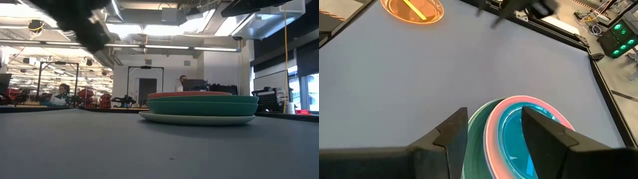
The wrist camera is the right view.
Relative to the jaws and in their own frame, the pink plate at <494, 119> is 1.5 cm to the right, 8.2 cm down and 13.2 cm forward.
